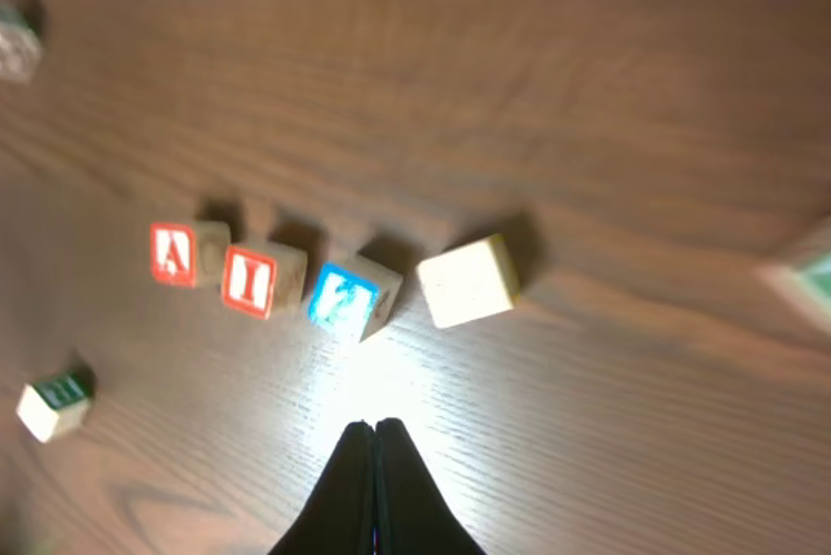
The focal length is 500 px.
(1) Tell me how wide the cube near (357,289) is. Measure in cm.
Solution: Approximately 3.7 cm.
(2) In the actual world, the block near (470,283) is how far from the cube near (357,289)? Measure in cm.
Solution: Approximately 5.0 cm.
